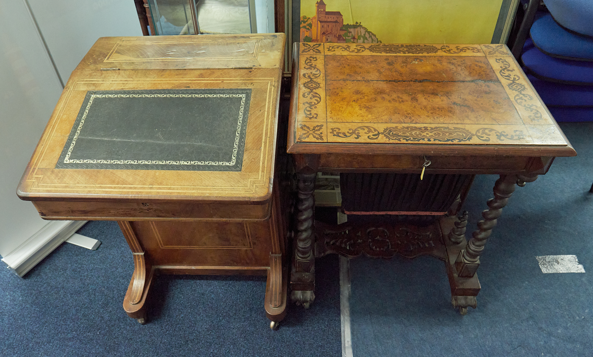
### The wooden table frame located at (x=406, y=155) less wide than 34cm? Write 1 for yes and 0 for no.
0

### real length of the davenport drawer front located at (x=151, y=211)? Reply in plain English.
Measured end to end, the davenport drawer front located at (x=151, y=211) is approximately 48.9cm.

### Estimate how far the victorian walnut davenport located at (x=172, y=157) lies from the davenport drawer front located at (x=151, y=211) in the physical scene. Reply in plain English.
The distance of the davenport drawer front located at (x=151, y=211) from the victorian walnut davenport located at (x=172, y=157) is about 12.3cm.

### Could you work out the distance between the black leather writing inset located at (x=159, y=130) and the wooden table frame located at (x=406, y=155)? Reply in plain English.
The direct distance between the black leather writing inset located at (x=159, y=130) and the wooden table frame located at (x=406, y=155) works out to 54.6cm.

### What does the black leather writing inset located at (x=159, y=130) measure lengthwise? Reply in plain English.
At full length, the black leather writing inset located at (x=159, y=130) measures close to 39.4cm.

